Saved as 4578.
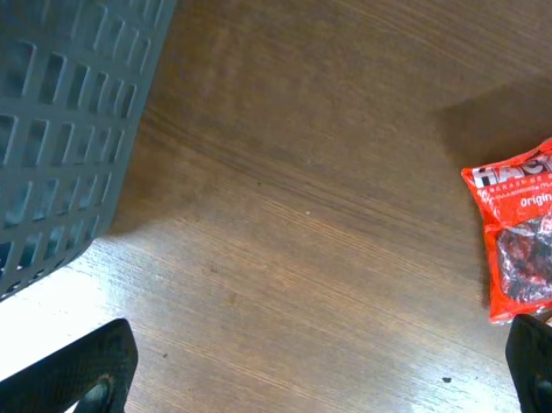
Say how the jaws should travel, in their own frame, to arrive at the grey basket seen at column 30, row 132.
160 millimetres to the left, 17 millimetres up, 130 millimetres forward.
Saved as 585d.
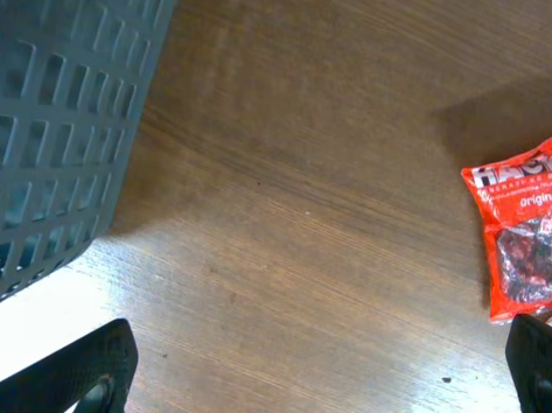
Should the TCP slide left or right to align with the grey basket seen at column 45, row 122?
Left.
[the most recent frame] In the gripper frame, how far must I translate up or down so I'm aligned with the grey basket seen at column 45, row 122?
20 millimetres up.
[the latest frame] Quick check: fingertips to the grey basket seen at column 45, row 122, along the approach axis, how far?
140 millimetres.
